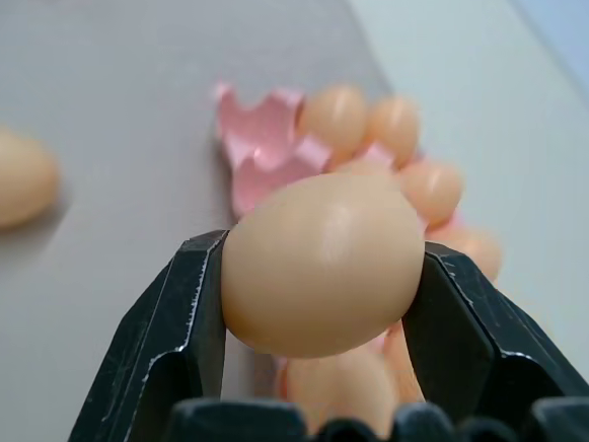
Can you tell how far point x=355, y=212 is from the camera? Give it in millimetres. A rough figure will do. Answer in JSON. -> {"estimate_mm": 82}
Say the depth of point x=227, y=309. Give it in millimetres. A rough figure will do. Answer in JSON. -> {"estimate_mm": 82}
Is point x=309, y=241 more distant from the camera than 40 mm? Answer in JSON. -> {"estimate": true}
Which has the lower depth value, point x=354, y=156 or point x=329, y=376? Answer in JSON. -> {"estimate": "point x=329, y=376"}
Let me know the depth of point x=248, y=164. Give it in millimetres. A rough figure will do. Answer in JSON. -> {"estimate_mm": 194}
